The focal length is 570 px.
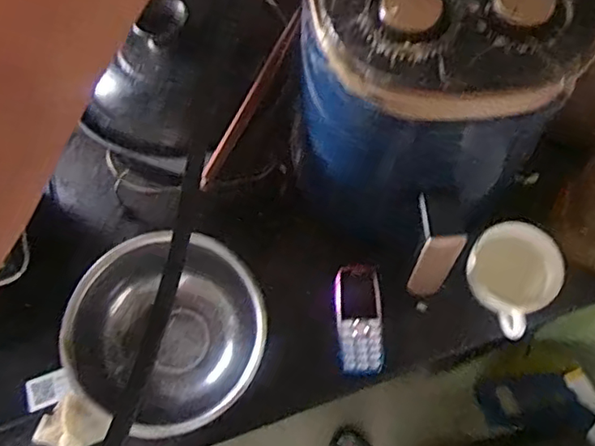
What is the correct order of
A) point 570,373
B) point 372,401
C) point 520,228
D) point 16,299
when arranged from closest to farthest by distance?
point 520,228 < point 16,299 < point 570,373 < point 372,401

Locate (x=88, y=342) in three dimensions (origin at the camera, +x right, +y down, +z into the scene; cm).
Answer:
(-20.3, 11.6, 56.7)

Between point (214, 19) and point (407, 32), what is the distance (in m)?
0.341

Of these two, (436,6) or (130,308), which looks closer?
(436,6)

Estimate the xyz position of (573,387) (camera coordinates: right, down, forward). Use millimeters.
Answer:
(367, 219, 766)

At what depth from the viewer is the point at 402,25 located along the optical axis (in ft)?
1.274

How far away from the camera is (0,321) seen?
631 millimetres

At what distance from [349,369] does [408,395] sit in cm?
75.8

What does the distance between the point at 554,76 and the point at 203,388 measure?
0.414 meters

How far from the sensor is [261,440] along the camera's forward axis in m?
1.255

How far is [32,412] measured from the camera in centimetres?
56.4

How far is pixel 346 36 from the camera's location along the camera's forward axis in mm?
389

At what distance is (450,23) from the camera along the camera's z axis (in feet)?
1.274

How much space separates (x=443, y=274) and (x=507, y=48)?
23.9 cm

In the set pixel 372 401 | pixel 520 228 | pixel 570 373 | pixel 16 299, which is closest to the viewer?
pixel 520 228

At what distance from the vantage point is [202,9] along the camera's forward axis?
657mm

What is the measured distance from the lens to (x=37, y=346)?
2.155 feet

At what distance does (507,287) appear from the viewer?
0.566 m

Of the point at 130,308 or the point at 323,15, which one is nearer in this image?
the point at 323,15

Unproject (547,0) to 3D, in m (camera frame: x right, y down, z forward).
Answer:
(0.170, -0.151, 0.380)

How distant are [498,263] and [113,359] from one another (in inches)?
15.58

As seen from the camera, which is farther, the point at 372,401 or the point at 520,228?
the point at 372,401

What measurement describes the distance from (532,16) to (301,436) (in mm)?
1071
